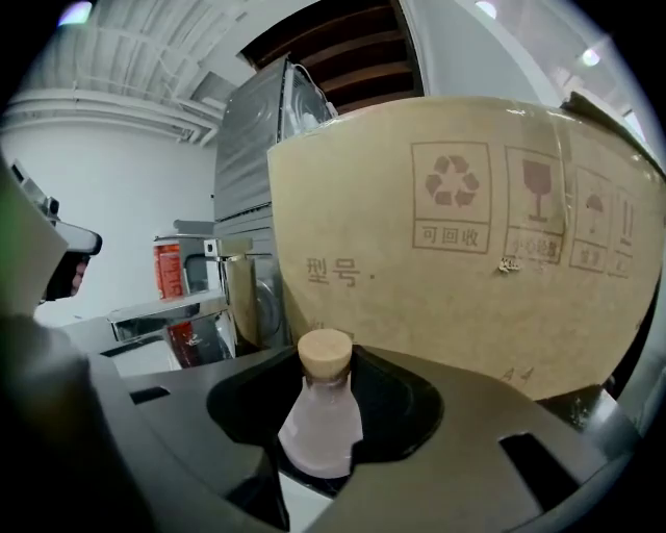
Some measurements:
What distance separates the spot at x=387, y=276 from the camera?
11.3 centimetres
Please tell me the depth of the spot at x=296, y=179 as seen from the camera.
13.6 centimetres
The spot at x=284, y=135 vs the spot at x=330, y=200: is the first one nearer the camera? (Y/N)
N
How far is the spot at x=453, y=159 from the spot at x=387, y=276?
8.9 centimetres
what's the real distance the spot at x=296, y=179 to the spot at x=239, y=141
73.8 centimetres
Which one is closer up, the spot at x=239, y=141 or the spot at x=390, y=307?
the spot at x=390, y=307
